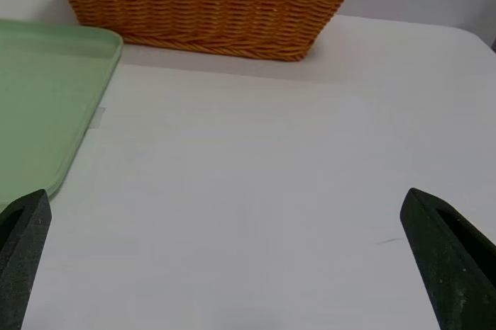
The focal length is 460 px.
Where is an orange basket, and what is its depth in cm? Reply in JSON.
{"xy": [239, 10], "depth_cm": 40.8}
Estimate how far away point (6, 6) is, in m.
0.512
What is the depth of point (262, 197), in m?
0.293
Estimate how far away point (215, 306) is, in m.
0.228
